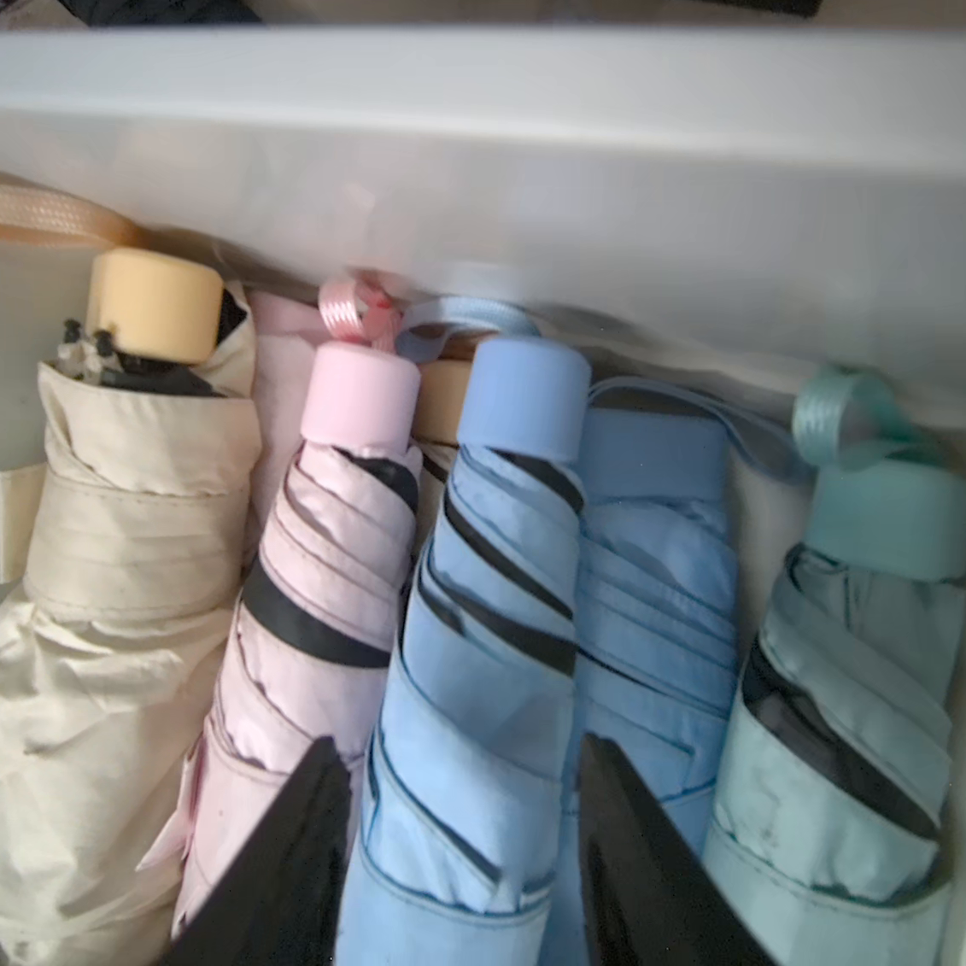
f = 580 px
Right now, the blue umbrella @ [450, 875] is 35 millimeters from the gripper tips.
